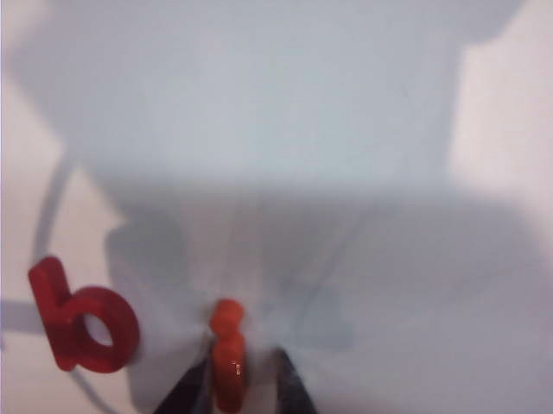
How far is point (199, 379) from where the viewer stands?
8.2 centimetres

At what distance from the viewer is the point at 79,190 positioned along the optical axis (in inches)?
3.49

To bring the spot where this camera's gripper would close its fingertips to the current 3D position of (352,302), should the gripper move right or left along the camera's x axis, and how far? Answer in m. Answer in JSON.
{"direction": "right", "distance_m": 0.025}

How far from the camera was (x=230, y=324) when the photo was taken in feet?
0.307

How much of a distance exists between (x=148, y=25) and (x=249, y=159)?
0.031 meters

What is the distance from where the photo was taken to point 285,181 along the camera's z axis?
82 mm

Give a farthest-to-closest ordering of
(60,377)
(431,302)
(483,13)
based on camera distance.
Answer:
(60,377)
(431,302)
(483,13)

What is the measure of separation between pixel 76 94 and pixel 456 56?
0.073 m

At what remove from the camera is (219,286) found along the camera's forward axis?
0.094 m

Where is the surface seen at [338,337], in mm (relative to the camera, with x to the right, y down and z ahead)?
(14, 32, 95)

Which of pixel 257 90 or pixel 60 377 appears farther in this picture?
pixel 60 377

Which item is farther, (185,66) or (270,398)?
(270,398)

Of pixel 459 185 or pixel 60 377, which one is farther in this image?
pixel 60 377

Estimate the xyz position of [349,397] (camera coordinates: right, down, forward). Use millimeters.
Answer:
(17, 49, 101)

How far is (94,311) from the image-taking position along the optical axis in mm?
100

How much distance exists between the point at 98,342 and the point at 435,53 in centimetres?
10.6

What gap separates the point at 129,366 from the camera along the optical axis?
0.108 m

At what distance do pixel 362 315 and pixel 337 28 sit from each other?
0.202ft

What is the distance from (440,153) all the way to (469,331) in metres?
0.043

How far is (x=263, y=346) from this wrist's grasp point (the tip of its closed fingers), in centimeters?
0.6

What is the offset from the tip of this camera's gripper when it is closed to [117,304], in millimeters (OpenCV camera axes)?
(-32, -12, 3)

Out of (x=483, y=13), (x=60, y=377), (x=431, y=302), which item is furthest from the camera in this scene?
(x=60, y=377)

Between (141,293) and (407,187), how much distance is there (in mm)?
68

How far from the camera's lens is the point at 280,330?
0.316 ft

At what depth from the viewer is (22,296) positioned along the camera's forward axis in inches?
4.04

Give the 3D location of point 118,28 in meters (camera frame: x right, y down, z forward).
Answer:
(-0.031, -0.033, 0.075)
